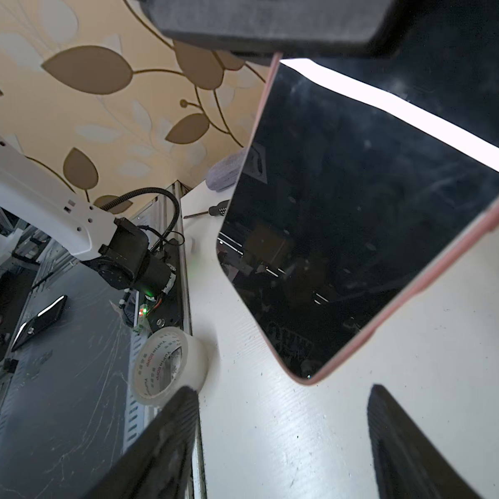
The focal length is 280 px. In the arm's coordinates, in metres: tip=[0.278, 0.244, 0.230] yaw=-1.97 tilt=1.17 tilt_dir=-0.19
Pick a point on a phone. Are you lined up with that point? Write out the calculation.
Phone: pixel (401, 149)
Going straight down, the gripper lands at: (385, 442)
Error right in the image ≈ 0.057 m
Error up in the image ≈ 0.046 m
Image right, in the arm's axes = (cos(yaw), sin(yaw)) = (cos(-1.97), sin(-1.97)) = (-0.389, -0.921)
Image up, in the arm's axes = (-sin(yaw), cos(yaw)) = (0.921, -0.389)
Move = error right * image right + error up * image up = 0.057 * (-0.389, -0.921) + 0.046 * (0.921, -0.389) = (0.020, -0.070) m
Target = tip + move = (0.278, 0.244) + (0.020, -0.070) = (0.298, 0.174) m
Distance to move = sqrt(0.020^2 + (-0.070)^2) = 0.073 m
Lined up (within 0.02 m)? 0.073 >= 0.02, so no
